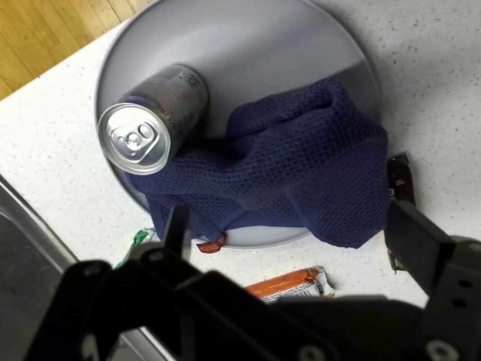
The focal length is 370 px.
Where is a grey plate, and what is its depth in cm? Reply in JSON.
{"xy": [242, 40], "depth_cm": 30.7}
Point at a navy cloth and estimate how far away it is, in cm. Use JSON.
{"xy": [297, 166], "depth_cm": 25.3}
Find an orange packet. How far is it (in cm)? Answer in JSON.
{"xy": [289, 284], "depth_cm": 42.4}
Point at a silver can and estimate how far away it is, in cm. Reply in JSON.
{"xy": [156, 116], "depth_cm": 24.0}
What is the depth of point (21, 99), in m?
0.376
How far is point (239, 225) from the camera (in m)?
0.404
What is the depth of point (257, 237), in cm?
40.3
